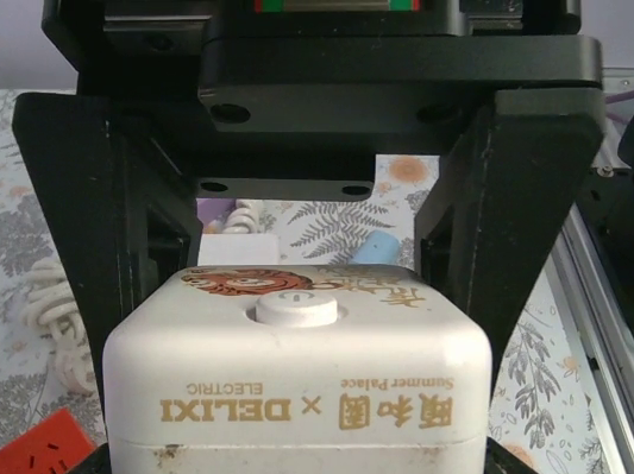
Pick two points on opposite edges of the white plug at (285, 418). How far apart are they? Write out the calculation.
Physical span ≈ 5.4 cm
Edge pixels: (107, 418), (485, 418)
Span in the image = 485 - 107 = 378 px
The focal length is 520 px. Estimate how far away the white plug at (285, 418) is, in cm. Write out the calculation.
Depth = focal length * physical span / span in the image = 520 * 5.4 / 378 = 7.4 cm
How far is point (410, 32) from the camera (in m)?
0.088
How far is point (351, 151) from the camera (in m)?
0.133
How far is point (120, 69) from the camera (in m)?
0.107
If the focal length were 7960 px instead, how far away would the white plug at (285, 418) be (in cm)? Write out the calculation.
Depth = focal length * physical span / span in the image = 7960 * 5.4 / 378 = 113.7 cm
